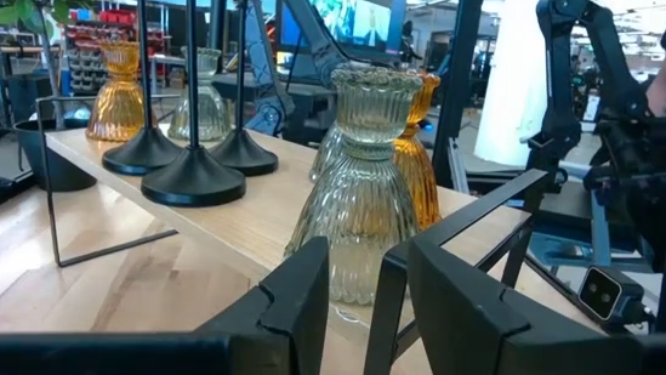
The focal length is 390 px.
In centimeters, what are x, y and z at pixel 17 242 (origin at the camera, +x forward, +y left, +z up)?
(55.2, 44.6, -7.7)

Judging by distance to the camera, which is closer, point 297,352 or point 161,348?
point 161,348

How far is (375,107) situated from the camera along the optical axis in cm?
15.3

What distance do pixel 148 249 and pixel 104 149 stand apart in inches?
9.62

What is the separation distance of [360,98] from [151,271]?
0.460 m

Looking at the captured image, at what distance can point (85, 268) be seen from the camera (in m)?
0.506

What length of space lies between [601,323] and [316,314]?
55.4cm

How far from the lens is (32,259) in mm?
521

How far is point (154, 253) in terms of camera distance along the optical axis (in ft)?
1.808

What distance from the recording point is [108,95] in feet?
1.223

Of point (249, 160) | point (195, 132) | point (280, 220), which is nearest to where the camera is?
point (280, 220)

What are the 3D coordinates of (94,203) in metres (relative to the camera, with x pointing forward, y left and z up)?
(0.672, 0.411, -0.027)

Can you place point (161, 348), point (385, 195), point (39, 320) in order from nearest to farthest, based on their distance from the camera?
point (161, 348), point (385, 195), point (39, 320)

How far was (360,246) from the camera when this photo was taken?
0.506 feet

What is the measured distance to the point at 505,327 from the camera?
0.198 ft

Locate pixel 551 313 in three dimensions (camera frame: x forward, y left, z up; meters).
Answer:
(0.064, -0.036, -0.021)

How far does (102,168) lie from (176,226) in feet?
0.407

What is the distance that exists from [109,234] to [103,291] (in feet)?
0.481

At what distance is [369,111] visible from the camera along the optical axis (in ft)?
0.505

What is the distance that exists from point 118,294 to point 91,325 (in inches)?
2.24

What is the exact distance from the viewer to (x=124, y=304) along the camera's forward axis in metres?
0.450

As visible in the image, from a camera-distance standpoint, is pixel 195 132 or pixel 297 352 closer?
pixel 297 352

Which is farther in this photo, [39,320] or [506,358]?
[39,320]
